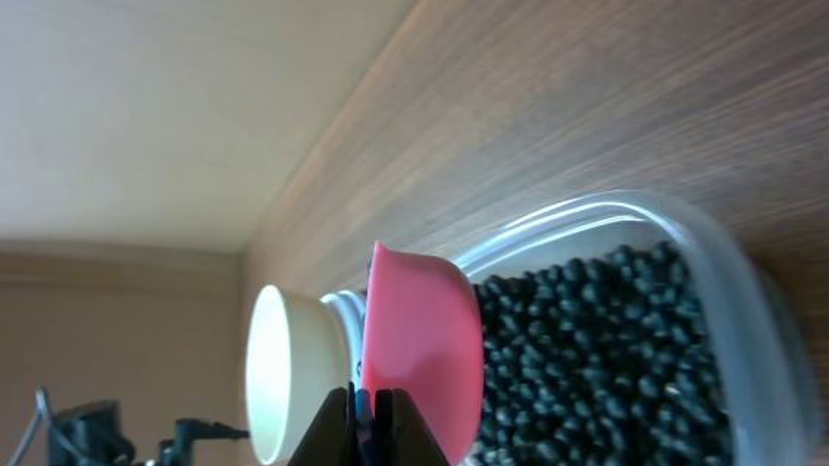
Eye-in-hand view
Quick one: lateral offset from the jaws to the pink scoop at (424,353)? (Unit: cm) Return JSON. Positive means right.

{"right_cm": 1.3}

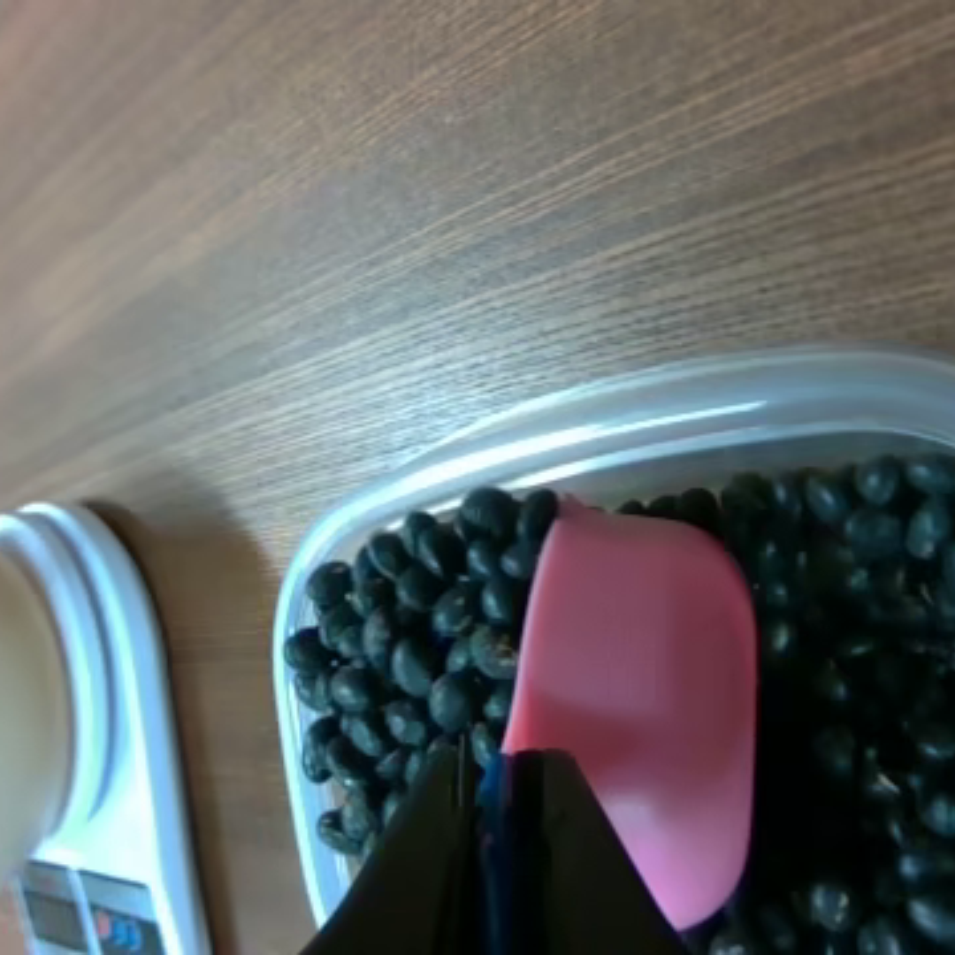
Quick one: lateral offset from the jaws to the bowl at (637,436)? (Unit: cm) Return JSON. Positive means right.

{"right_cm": 2.0}

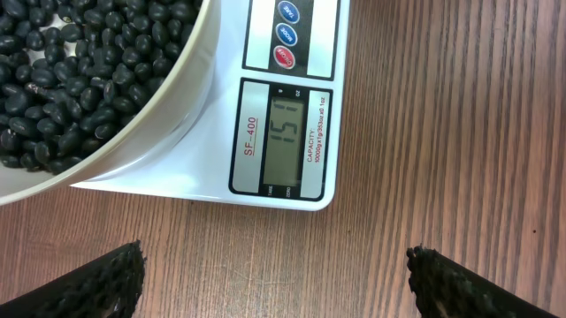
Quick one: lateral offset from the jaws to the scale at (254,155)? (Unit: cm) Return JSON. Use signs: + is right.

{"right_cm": -1.7}

